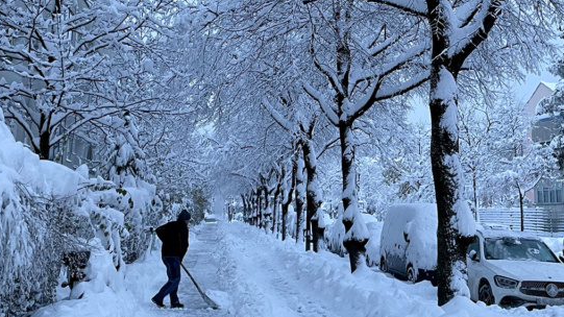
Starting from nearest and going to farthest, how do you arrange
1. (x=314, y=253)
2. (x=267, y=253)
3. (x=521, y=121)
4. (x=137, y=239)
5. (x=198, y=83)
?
(x=198, y=83)
(x=137, y=239)
(x=314, y=253)
(x=267, y=253)
(x=521, y=121)

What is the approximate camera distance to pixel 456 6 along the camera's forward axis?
11.5 m

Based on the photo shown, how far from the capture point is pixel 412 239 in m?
14.6

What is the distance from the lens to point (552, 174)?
147 ft

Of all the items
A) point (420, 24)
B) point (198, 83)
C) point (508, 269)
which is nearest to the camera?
point (508, 269)

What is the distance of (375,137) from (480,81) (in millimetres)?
9035

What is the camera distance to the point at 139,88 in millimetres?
14012

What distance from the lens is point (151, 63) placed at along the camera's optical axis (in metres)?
12.0

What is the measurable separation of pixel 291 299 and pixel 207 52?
17.4ft

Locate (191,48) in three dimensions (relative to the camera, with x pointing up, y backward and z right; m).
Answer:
(2.24, -12.66, -1.81)

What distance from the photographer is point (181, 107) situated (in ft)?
48.4

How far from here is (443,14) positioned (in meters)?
9.15

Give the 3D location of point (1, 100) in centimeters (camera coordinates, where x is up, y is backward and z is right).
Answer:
(112, -1249, -536)

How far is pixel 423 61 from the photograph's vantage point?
1351 centimetres

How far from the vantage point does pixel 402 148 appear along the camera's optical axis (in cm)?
2337

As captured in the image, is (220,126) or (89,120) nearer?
(89,120)

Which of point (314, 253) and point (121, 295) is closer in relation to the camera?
point (121, 295)

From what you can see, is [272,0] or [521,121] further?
[521,121]

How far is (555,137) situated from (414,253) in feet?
89.7

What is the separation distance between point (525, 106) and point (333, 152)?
103 ft

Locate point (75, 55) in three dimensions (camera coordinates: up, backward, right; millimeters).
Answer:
(1957, -12091, -3874)

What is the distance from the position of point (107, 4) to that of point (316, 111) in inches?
353

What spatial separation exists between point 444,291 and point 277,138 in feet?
58.2
